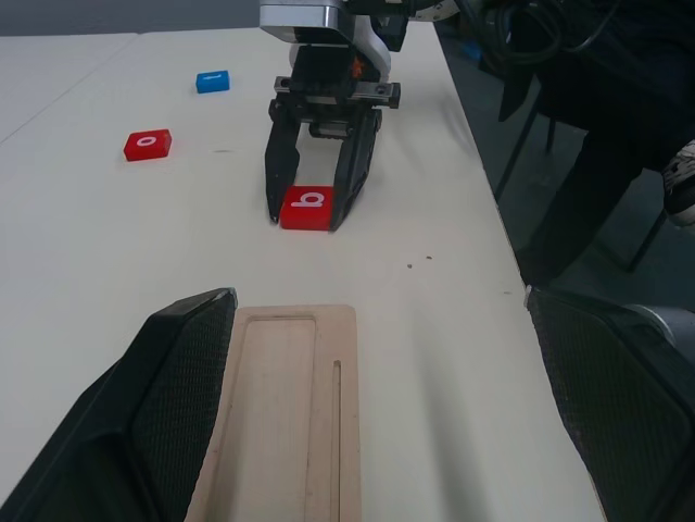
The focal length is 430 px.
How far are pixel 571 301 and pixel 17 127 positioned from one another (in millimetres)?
468

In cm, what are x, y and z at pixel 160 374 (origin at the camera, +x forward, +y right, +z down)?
(6.4, -2.8, 1.7)

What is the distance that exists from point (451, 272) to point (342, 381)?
0.090 metres

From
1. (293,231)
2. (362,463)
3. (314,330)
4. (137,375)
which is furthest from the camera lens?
(293,231)

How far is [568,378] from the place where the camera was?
3.34 inches

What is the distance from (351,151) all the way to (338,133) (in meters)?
0.035

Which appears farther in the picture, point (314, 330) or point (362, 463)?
point (314, 330)

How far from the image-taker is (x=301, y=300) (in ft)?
0.727

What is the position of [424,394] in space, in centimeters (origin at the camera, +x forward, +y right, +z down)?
(18.2, 3.3, 5.6)

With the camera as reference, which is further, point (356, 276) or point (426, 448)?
point (356, 276)

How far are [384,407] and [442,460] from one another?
3.0 cm

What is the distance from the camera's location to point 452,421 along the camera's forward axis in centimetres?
17.3

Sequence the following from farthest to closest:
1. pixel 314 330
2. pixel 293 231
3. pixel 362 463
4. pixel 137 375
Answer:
pixel 293 231, pixel 314 330, pixel 362 463, pixel 137 375

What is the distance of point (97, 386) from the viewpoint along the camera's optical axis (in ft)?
0.205

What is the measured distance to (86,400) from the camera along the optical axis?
6.1 centimetres

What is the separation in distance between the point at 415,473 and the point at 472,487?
0.021 m

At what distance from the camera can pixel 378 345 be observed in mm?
201

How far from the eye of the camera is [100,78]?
460 millimetres

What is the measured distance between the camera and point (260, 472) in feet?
0.521

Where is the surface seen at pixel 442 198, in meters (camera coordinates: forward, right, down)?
(0.281, 0.062, -0.043)

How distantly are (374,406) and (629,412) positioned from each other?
12.3cm

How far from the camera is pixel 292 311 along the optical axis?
0.213m
